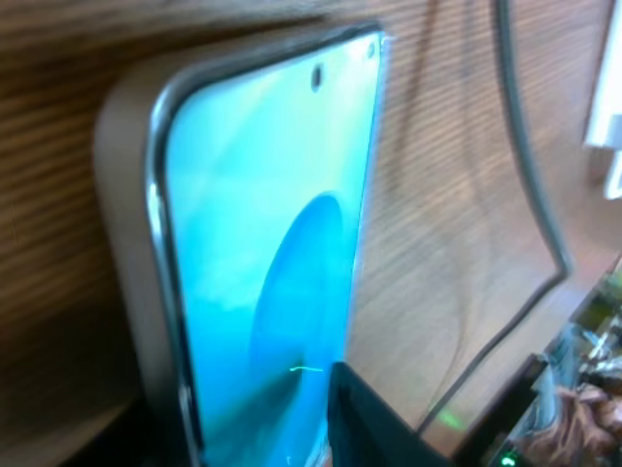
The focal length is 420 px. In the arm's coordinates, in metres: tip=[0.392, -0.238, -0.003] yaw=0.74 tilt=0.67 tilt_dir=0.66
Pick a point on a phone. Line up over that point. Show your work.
Phone: at (232, 190)
Going straight down, the gripper lands at: (223, 349)
Gap right in the image ≈ -0.010 m (measured in the arm's xy plane; from this camera angle, the point appears right of the landing spot)
Gap up in the image ≈ 0.053 m
Image right, in the arm's axes = (cos(yaw), sin(yaw)) = (cos(0.74), sin(0.74)) = (0.738, 0.674)
Image up, in the arm's axes = (-sin(yaw), cos(yaw)) = (-0.674, 0.738)
Move = gap right * image right + gap up * image up = -0.010 * (0.738, 0.674) + 0.053 * (-0.674, 0.738) = (-0.043, 0.032) m
Target = tip + move = (0.392, -0.238) + (-0.043, 0.032) = (0.349, -0.206) m
Length of the move = sqrt((-0.043)^2 + 0.032^2) = 0.054 m
Lined up already (within 0.02 m)? 0.054 >= 0.02, so no
